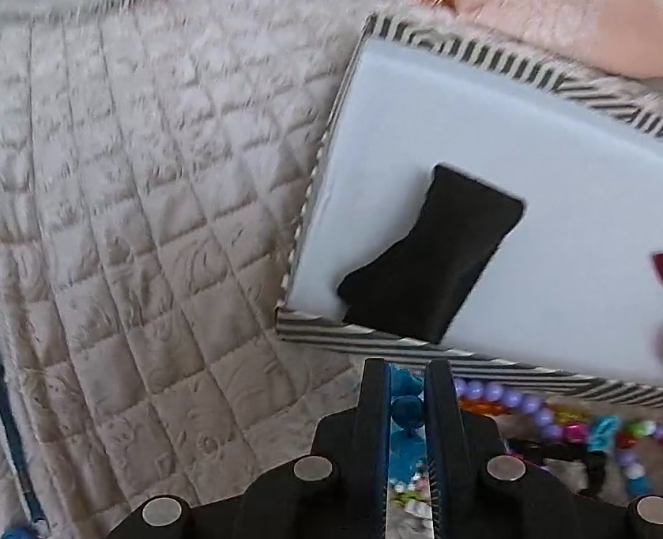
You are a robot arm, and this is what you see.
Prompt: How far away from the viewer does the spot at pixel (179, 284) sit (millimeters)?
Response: 234mm.

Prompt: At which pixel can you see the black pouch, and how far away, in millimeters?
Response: (434, 258), 217mm

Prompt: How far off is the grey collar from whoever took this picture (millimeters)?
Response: I can't answer that: there isn't a grey collar in the photo.

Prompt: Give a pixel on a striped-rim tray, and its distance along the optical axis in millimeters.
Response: (536, 78), 311mm

